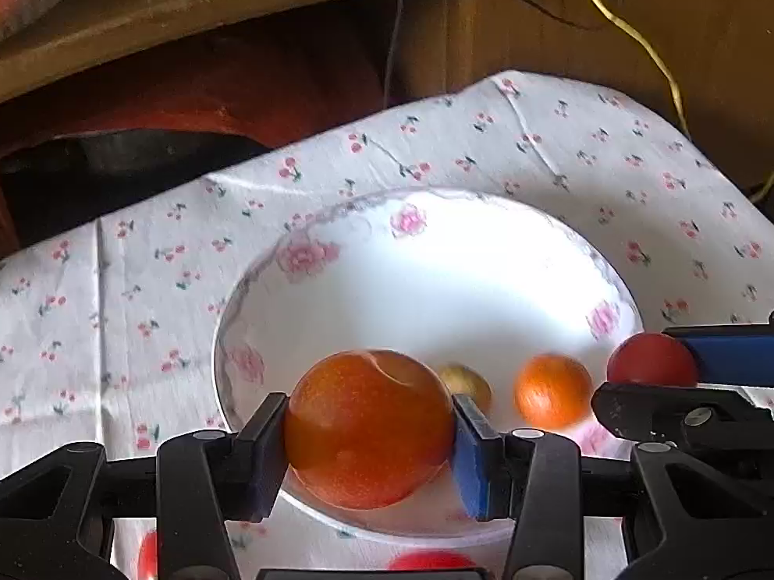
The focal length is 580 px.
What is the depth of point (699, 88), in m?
0.449
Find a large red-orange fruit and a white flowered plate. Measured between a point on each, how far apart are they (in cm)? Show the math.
Large red-orange fruit: pixel (369, 421), depth ~ 12.7 cm
White flowered plate: pixel (486, 284), depth ~ 28.8 cm
Gap across the image ~ 6.3 cm
Depth gap = 28.8 - 12.7 = 16.1 cm
Distance = sqrt(gap across the image**2 + depth gap**2) = sqrt(6.3**2 + 16.1**2) = 17.3 cm
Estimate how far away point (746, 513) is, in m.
0.068
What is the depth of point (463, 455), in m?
0.123
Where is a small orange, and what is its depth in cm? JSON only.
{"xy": [552, 386], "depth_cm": 21.6}
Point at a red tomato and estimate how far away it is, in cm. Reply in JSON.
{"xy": [651, 358], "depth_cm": 15.9}
